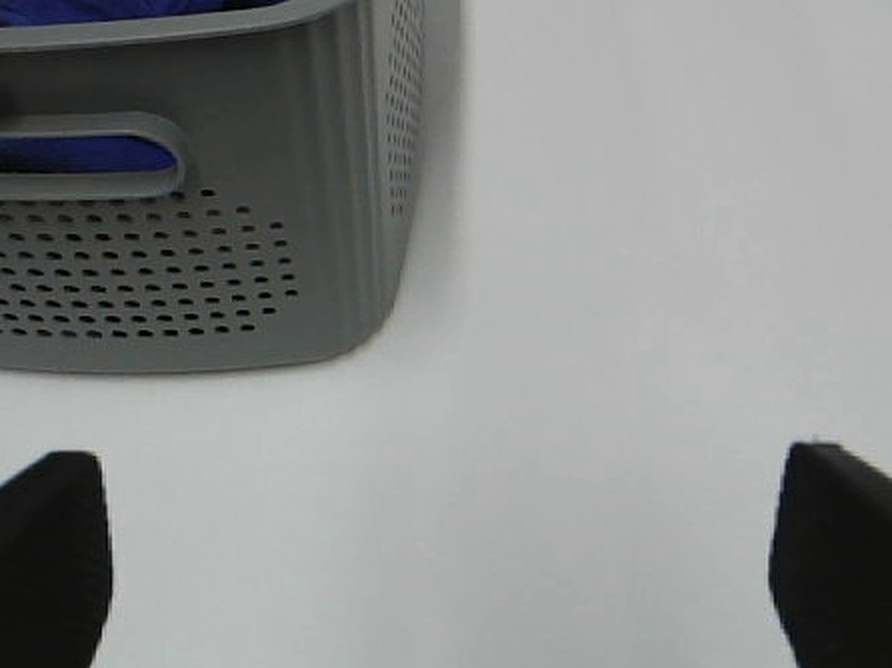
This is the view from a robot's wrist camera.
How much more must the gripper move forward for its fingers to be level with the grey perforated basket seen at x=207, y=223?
23.0 cm.
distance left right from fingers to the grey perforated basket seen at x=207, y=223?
Left 7.9 cm.
